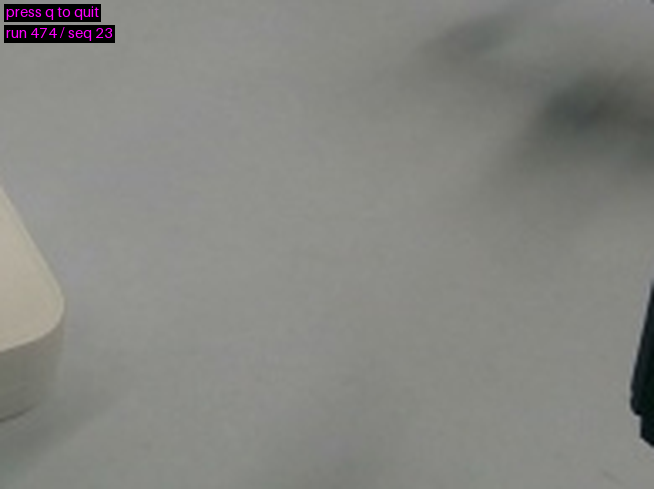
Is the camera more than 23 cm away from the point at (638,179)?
Yes.
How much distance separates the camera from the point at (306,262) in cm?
23.9 cm.
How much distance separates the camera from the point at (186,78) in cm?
29.4 cm.
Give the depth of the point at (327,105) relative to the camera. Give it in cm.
31.3 cm.
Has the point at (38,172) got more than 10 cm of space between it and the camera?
Yes.
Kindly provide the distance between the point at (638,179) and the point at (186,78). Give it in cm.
20.9 cm.
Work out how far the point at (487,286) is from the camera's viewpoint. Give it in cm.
26.2 cm.
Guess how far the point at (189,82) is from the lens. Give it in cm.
29.2 cm.
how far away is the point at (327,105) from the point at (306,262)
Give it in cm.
9.9 cm.
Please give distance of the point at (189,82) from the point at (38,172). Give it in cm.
8.7 cm.
